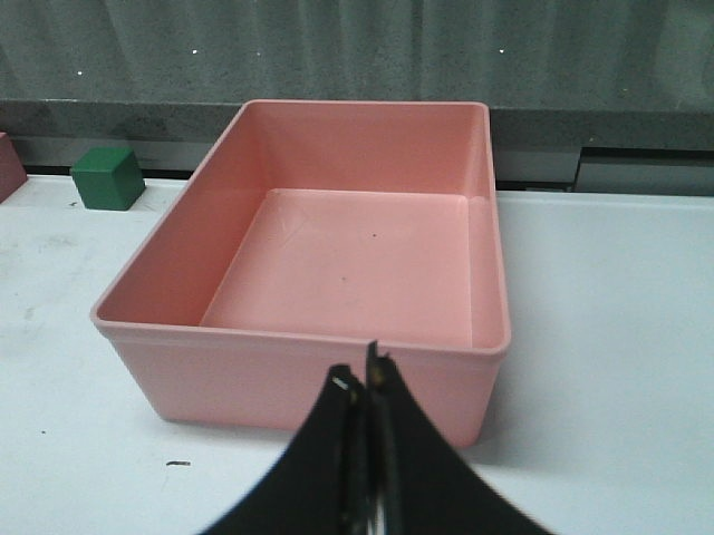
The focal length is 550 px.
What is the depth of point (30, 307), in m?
0.482
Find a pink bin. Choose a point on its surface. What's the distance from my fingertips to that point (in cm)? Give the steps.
Where the fingertips would meet: at (367, 405), depth ≈ 11.7 cm
Pink bin: at (333, 227), depth ≈ 54.5 cm
Forward = object depth − fingertip depth = 54.5 − 11.7 = 42.8 cm
Right of the fingertips ≈ -2.3 cm
Down from the fingertips ≈ -5.8 cm
Total distance = √(forward² + right² + down²) = √(42.8² + (-2.3)² + (-5.8)²) = 43.3 cm
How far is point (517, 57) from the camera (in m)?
0.637
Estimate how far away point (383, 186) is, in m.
0.587
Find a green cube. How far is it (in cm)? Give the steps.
Location: (107, 177)
Opposite edges: (95, 147), (121, 210)
Size in the image = √((121 − 95)² + (210 − 147)²) = 68 px
Actual size ≈ 7.6 cm
Distance from the camera = focal length × actual size / size in the image = 550 × 7.6 / 68 = 61.5 cm
